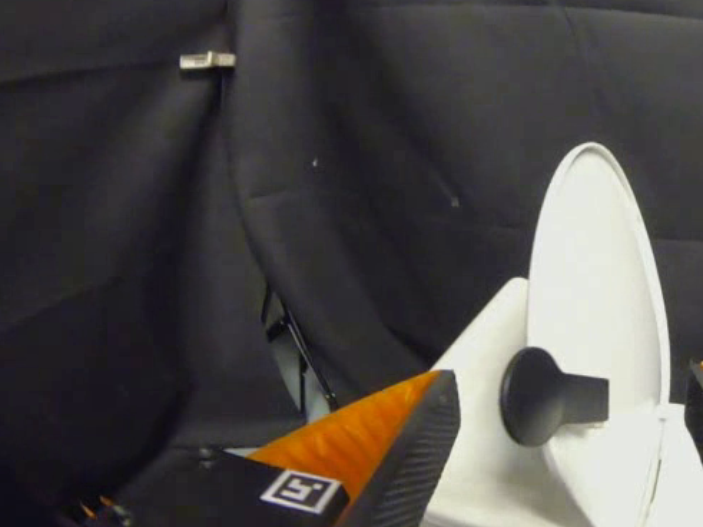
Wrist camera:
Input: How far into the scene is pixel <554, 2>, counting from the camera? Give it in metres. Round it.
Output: 0.53
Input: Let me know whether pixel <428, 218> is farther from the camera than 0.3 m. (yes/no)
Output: yes
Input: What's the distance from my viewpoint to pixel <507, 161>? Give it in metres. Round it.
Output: 0.68
